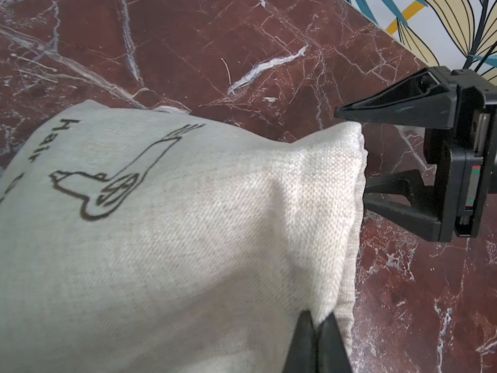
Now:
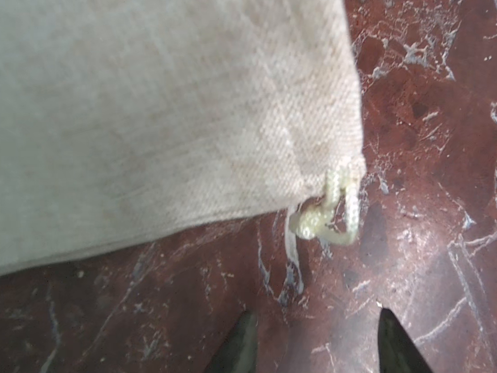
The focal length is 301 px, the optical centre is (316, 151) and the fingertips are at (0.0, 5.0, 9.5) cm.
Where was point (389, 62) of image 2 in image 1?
[378, 264]
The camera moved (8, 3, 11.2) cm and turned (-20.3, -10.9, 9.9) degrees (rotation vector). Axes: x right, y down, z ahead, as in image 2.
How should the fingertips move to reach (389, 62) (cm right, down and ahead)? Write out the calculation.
In image 1: (378, 264)
Lens distortion: small, but non-square pixels can throw off triangulation
Depth ~ 17.4 cm
Right of the camera ~ 4.2 cm
Down from the camera ~ -4.8 cm
From the fingertips = (right, down, depth) - fingertips = (4.2, -4.8, 17.4) - (0.0, 5.0, 9.5) = (4.2, -9.8, 7.9) cm
Would the fingertips close on that exact spot? no
